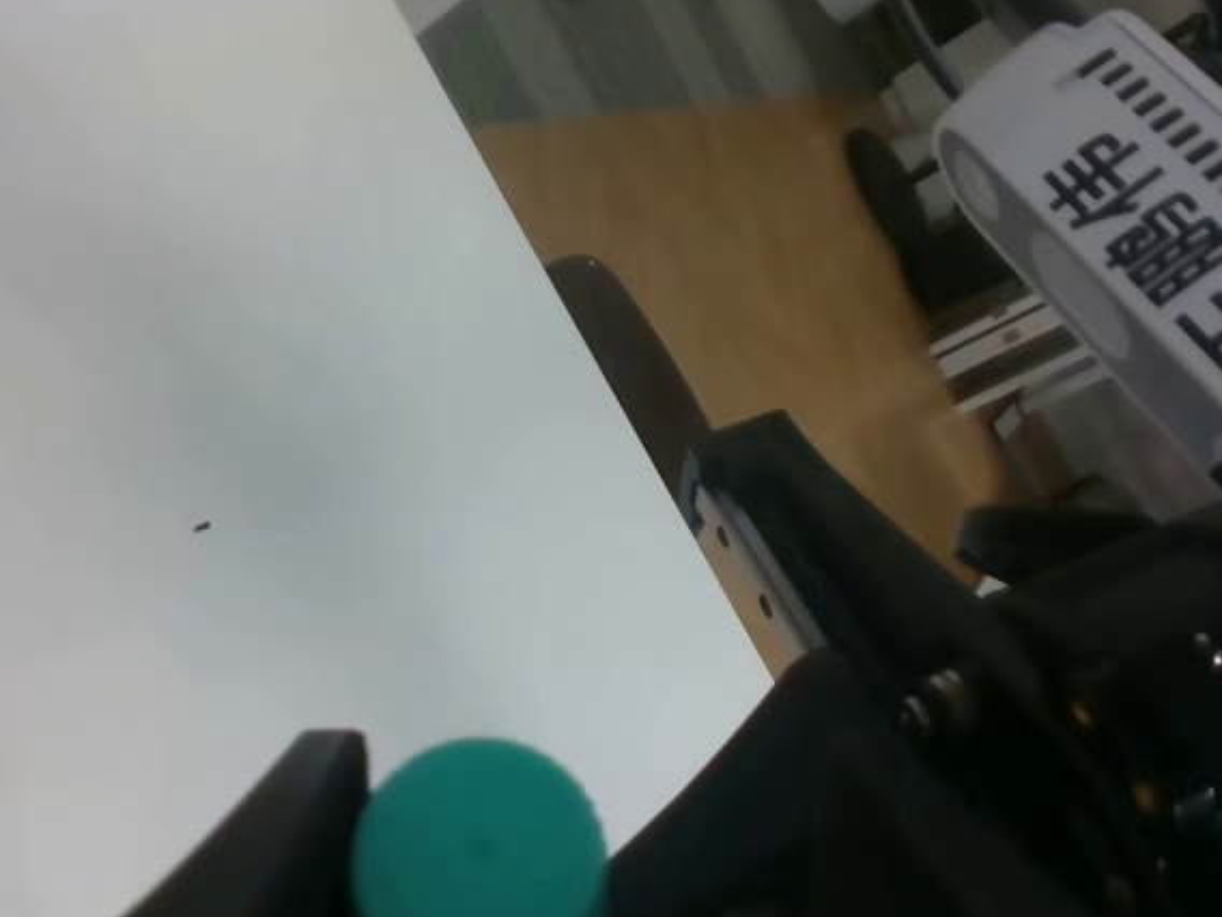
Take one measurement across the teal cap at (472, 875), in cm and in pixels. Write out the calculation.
Physical size: about 2.1 cm
Edges: (351, 875), (605, 875)
Size in pixels = 605 - 351 = 254 px
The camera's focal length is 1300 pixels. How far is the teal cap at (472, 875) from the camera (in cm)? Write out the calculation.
Distance from the camera = focal length * physical size / size in pixels = 1300 * 2.1 / 254 = 10.7 cm
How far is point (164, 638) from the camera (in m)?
0.407
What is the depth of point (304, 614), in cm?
45.1
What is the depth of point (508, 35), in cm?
235.8
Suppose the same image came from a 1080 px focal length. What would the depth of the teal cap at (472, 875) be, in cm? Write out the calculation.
Distance from the camera = focal length * physical size / size in pixels = 1080 * 2.1 / 254 = 8.9 cm
